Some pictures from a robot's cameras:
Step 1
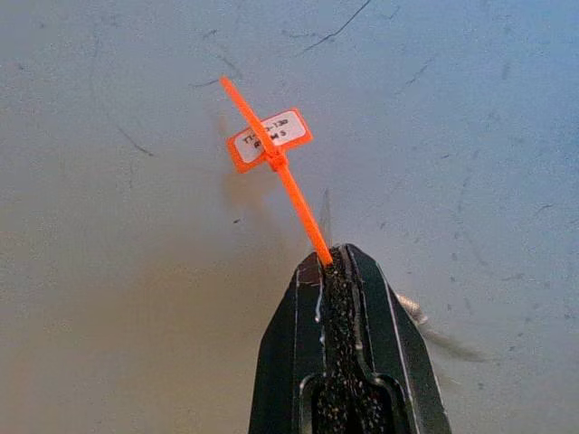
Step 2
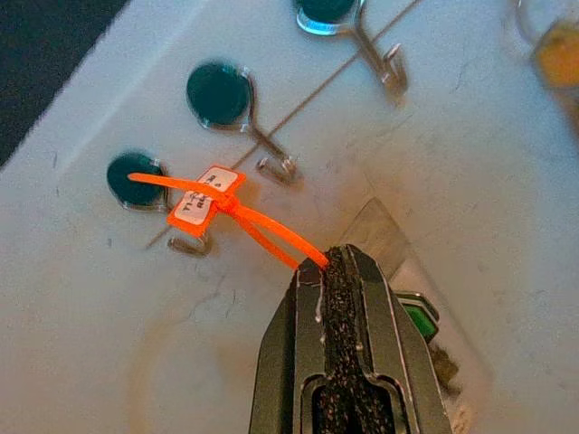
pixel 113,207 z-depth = 12.8cm
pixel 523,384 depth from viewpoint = 13.7cm
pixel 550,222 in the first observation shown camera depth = 12.7cm
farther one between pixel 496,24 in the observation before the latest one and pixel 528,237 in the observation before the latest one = pixel 528,237 in the observation before the latest one
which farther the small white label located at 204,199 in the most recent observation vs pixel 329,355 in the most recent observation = the small white label located at 204,199 in the most recent observation
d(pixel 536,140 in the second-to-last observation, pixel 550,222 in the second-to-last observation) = 3.1cm
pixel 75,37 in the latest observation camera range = 10.8cm
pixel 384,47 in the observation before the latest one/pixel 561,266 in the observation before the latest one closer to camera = pixel 384,47 in the observation before the latest one
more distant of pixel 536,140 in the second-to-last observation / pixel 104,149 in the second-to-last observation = pixel 104,149 in the second-to-last observation
